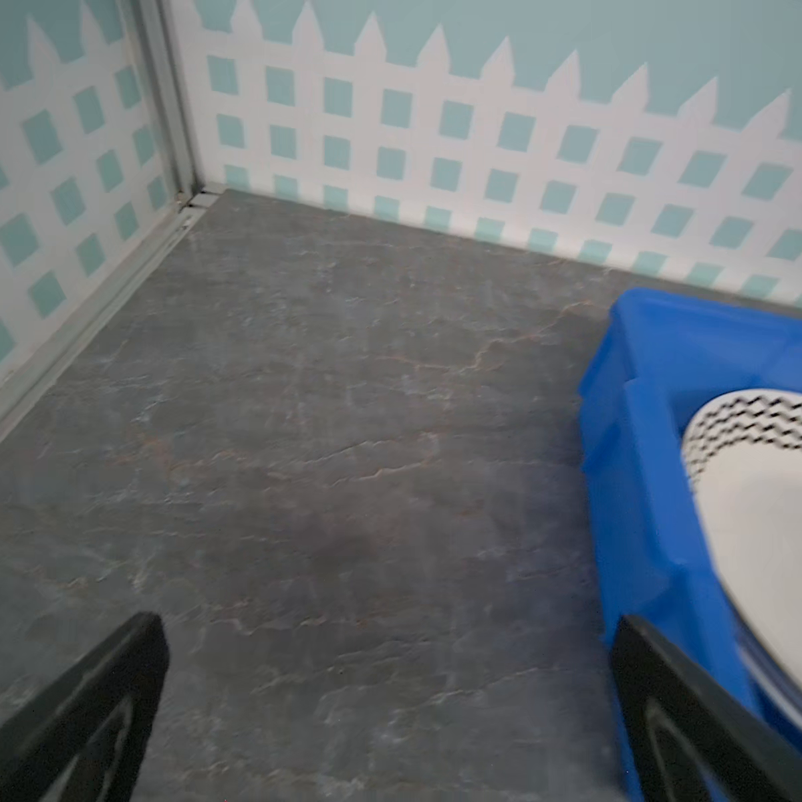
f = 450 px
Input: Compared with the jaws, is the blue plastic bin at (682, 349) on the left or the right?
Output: Right.
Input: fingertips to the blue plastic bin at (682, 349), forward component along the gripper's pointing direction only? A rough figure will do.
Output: About 20 cm.
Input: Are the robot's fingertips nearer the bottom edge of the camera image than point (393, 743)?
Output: No.
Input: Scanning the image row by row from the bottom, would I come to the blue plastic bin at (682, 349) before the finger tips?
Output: No.
